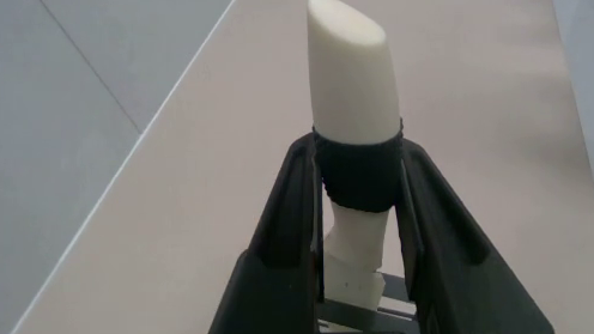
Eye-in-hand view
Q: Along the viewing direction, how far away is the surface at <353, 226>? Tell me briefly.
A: The distance between the lens and the surface at <353, 226> is 11.4cm.
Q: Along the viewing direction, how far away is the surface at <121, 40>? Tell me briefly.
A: The distance between the lens and the surface at <121, 40> is 55.5cm.
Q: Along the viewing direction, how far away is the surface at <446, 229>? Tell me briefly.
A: The distance between the lens and the surface at <446, 229> is 7.5cm.
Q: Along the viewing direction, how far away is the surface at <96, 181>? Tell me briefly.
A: The distance between the lens and the surface at <96, 181> is 53.6cm.
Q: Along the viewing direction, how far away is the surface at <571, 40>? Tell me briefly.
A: The distance between the lens and the surface at <571, 40> is 178.6cm.
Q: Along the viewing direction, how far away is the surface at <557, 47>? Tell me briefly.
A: The distance between the lens and the surface at <557, 47> is 54.3cm.
